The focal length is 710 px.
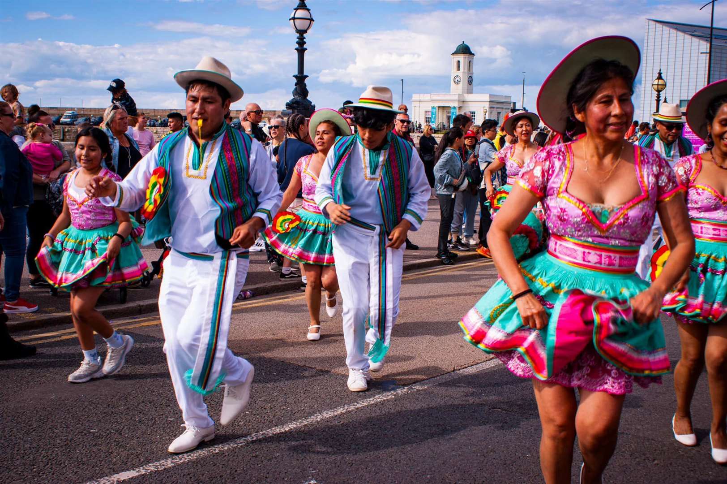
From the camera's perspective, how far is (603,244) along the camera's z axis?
2.86 metres

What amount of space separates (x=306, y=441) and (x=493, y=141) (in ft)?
31.1

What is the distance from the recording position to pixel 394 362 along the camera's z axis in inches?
229

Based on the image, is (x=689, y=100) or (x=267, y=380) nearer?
(x=689, y=100)

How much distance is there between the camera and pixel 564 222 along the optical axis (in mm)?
2893

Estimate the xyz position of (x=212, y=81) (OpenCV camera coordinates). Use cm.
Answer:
(-86, -92, 407)

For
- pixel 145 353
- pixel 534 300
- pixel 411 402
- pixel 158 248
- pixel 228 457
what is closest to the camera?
pixel 534 300

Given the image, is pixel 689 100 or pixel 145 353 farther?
pixel 145 353

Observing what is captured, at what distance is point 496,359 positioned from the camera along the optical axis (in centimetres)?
597

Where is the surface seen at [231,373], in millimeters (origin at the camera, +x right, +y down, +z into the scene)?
(-764, 756, 4121)

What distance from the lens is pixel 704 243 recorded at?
4070mm

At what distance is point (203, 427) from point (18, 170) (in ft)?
14.1

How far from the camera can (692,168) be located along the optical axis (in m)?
4.21

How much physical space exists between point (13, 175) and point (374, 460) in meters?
5.04

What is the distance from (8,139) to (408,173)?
4.24 m

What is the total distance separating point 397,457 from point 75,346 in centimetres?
359

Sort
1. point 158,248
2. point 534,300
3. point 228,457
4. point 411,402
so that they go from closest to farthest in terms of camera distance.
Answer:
1. point 534,300
2. point 228,457
3. point 411,402
4. point 158,248

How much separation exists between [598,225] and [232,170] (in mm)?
2150

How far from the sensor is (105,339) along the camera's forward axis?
5355 mm

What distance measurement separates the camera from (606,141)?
293 cm

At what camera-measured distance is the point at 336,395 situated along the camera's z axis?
16.3 feet

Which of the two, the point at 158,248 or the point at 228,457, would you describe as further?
the point at 158,248

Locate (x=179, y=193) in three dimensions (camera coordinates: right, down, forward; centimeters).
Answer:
(-105, -27, 406)
